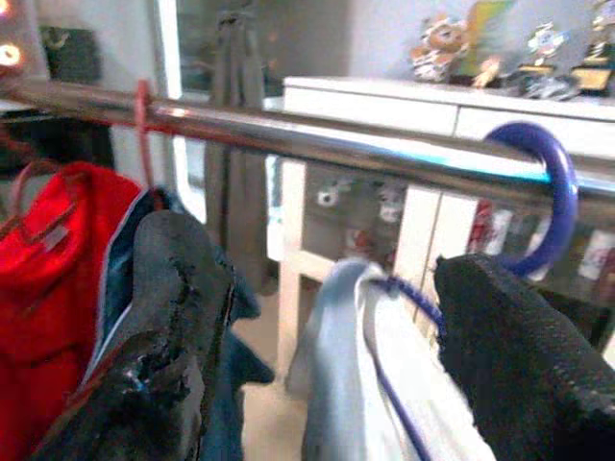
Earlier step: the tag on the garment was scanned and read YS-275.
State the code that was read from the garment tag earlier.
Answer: YS-275
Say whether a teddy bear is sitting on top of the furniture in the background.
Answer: Yes, a teddy bear is sitting on top of the cabinet.
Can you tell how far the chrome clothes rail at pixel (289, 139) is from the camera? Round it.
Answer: Looks like 16 centimeters.
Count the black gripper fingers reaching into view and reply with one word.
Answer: Two
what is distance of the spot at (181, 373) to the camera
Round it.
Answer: The spot at (181, 373) sits about 6 centimeters away.
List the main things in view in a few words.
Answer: Metal rail, hangers, hanging fabric items, cabinet, curtain, gripper
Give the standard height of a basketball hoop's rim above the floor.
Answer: 10 feet (about 3.05 m)
